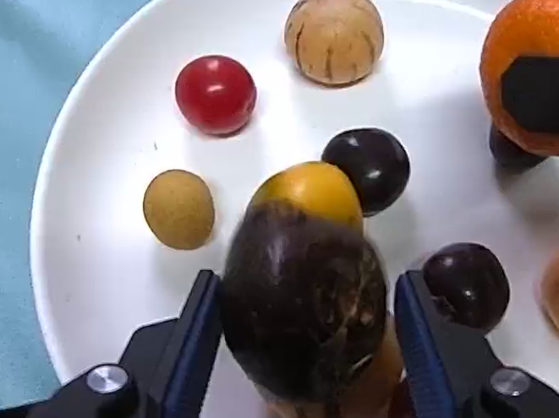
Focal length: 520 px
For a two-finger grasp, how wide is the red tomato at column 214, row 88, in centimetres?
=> 3.0cm
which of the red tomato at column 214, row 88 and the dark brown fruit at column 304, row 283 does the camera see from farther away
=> the red tomato
